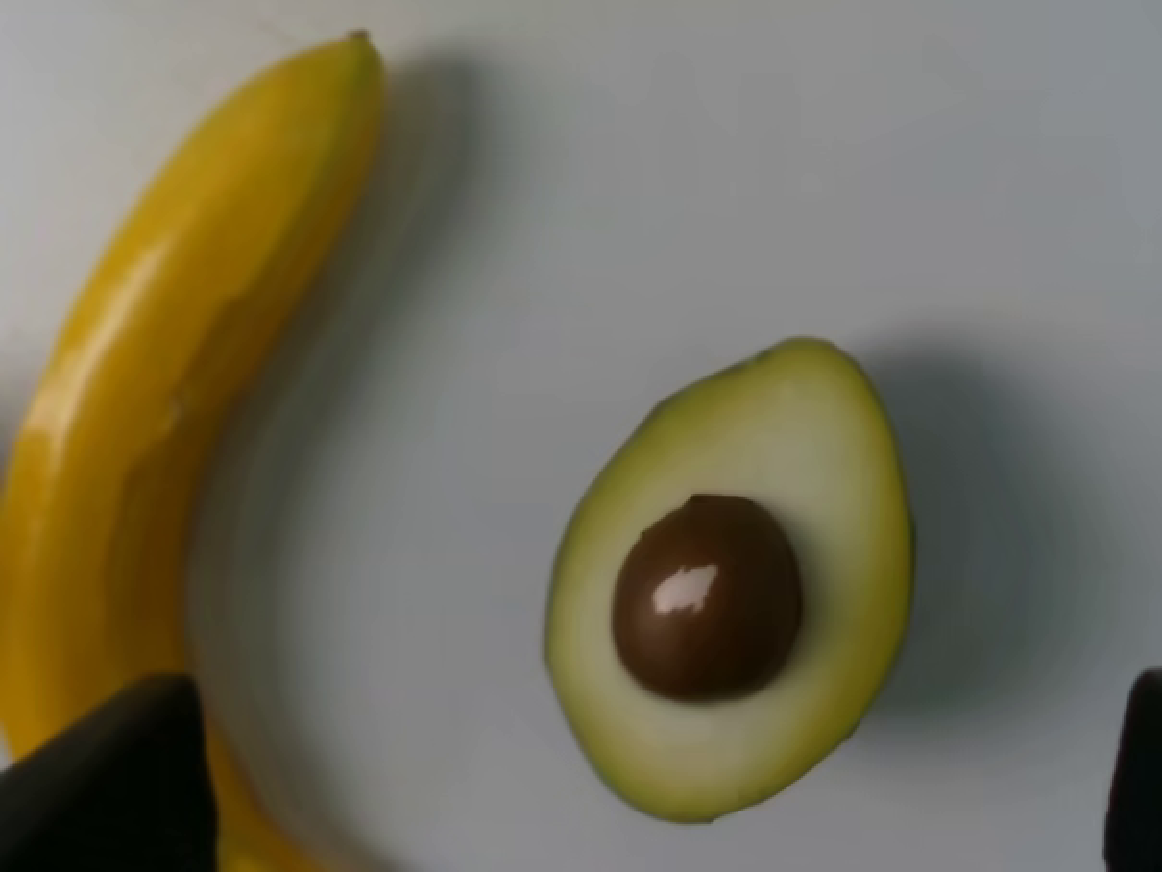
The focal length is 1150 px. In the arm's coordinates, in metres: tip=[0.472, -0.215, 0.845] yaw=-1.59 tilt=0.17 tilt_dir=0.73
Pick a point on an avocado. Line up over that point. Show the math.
Avocado: pixel (732, 582)
Spot straight below the gripper: (693, 446)
Gap right in the image ≈ 0.008 m
Gap up in the image ≈ -0.019 m
Image right, in the arm's axes = (cos(yaw), sin(yaw)) = (cos(-1.59), sin(-1.59)) = (-0.019, -1.000)
Image up, in the arm's axes = (-sin(yaw), cos(yaw)) = (1.000, -0.019)
Move = gap right × image right + gap up × image up = 0.008 × (-0.019, -1.000) + (-0.019) × (1.000, -0.019) = (-0.019, -0.008) m
Target = tip + move = (0.472, -0.215) + (-0.019, -0.008) = (0.453, -0.223) m
Distance to move = √((-0.019)² + (-0.008)²) = 0.021 m
Already lined up (within 0.02 m)? 0.021 ≥ 0.02, so no
